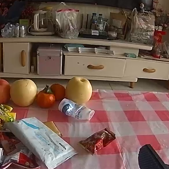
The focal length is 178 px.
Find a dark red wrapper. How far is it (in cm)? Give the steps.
Location: (97, 139)
Opposite edges: (84, 148), (112, 132)
Size in the image = sqrt((112 - 84)^2 + (148 - 132)^2) = 32 px
Real size ≈ 7.1 cm
Depth = focal length * real size / size in the image = 178 * 7.1 / 32 = 39.5 cm
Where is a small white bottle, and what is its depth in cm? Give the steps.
Location: (75, 109)
Opposite edges: (58, 104), (92, 116)
Size in the image = sqrt((92 - 58)^2 + (116 - 104)^2) = 36 px
Real size ≈ 9.4 cm
Depth = focal length * real size / size in the image = 178 * 9.4 / 36 = 46.5 cm
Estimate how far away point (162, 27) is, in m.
1.509
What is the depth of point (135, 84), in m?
1.704
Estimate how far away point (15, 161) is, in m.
0.297
